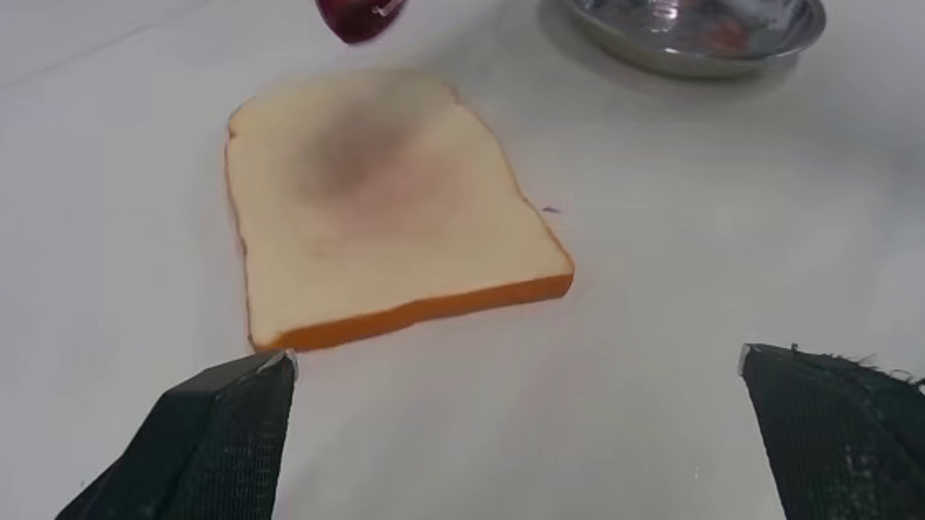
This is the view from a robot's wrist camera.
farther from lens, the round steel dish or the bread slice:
the round steel dish
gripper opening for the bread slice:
10.1 cm
